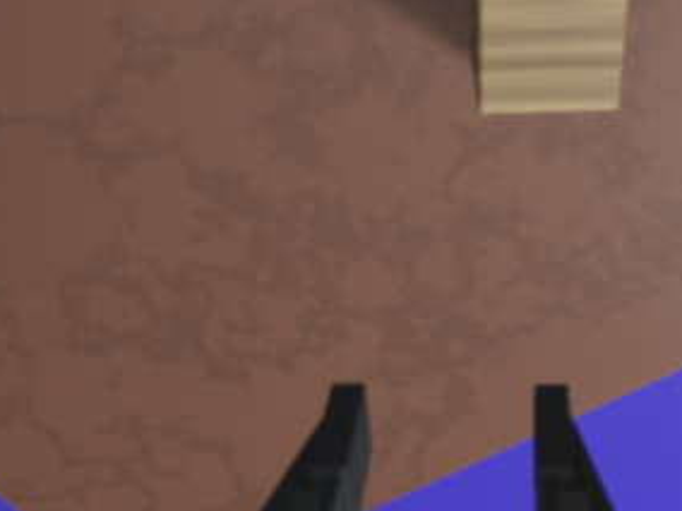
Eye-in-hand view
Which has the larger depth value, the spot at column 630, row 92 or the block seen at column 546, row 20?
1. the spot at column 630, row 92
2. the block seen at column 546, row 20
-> 1
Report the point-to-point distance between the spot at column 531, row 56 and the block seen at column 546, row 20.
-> 1.0 centimetres
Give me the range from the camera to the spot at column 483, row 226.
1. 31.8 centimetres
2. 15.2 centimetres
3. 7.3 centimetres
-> 1
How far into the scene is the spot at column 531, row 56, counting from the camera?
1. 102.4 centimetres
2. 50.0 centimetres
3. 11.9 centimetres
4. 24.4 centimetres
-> 4
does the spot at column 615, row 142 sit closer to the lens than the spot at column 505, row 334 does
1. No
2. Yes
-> 2
